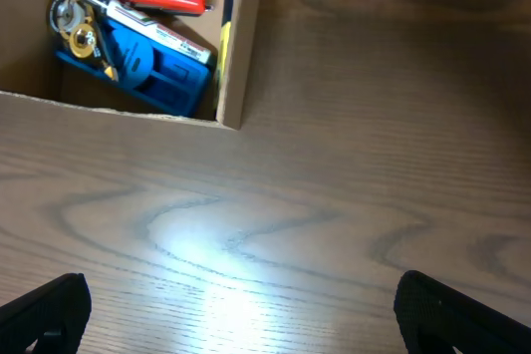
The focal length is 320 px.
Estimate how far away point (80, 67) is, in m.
0.291
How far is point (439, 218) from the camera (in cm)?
30.0
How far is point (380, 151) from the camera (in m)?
0.300
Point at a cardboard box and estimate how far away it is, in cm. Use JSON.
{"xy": [14, 68], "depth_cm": 26.4}
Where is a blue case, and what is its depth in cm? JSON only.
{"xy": [164, 78], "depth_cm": 28.8}
